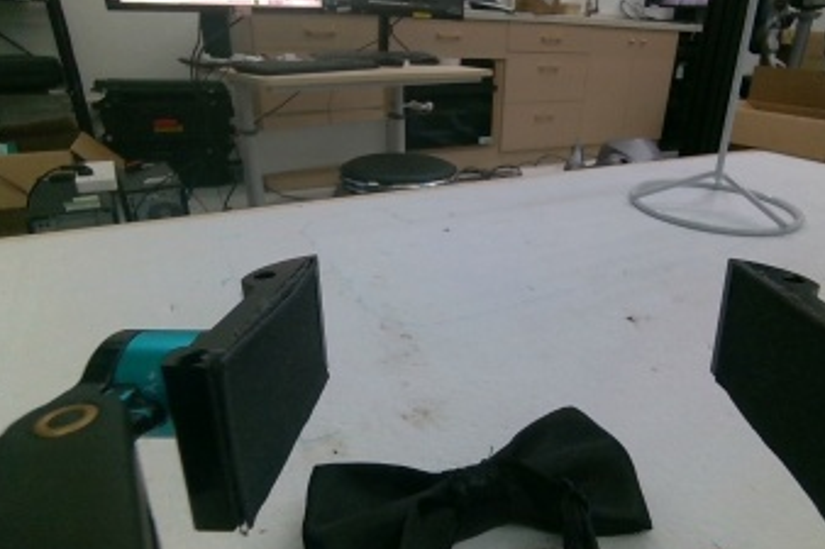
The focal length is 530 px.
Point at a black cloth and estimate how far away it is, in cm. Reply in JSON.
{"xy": [557, 484], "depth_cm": 14.6}
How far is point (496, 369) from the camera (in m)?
0.228
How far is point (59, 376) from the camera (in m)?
0.211
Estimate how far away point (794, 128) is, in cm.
183.1
